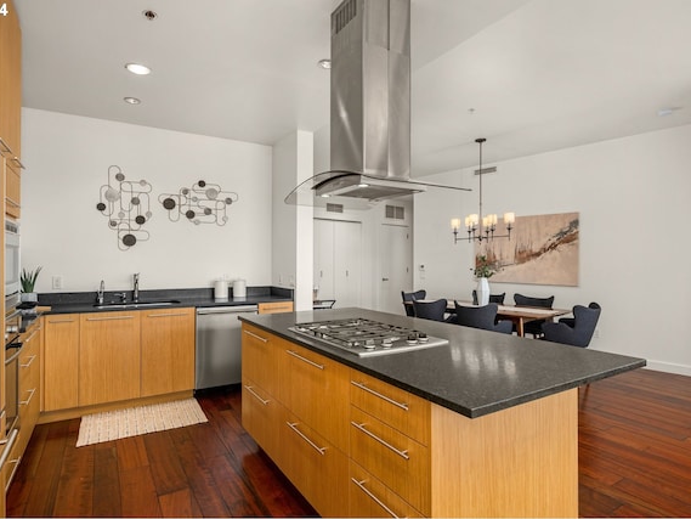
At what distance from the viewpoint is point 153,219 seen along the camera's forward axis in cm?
418

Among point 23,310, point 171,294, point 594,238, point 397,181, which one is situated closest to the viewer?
point 397,181

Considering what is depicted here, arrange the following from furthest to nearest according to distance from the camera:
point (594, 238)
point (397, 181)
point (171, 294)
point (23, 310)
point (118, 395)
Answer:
point (594, 238), point (171, 294), point (118, 395), point (23, 310), point (397, 181)

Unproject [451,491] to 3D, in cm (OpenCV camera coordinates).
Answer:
(34, 74, 131)

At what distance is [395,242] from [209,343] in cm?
518

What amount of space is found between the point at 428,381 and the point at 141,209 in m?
3.73

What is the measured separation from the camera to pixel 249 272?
4.68 meters

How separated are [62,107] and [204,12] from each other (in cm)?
222

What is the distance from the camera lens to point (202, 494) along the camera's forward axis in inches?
89.2

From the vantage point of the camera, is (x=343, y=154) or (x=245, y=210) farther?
(x=245, y=210)

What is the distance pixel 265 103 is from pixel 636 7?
2.70m

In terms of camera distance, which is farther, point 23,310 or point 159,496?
point 23,310

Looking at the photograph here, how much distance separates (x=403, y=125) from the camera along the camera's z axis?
2.32 metres

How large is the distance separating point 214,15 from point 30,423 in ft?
9.52

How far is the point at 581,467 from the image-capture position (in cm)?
256

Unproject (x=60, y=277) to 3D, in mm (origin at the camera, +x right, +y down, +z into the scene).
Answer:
(-2647, 169, 3757)

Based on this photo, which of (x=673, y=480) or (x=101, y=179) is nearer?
(x=673, y=480)

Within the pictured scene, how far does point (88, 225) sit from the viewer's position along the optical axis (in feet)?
12.8

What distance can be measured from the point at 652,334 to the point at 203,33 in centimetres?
557

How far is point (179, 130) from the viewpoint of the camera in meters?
4.28

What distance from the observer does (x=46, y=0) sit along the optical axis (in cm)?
216

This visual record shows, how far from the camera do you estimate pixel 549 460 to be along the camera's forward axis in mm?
1594

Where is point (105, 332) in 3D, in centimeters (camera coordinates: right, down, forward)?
(-203, 61, 342)
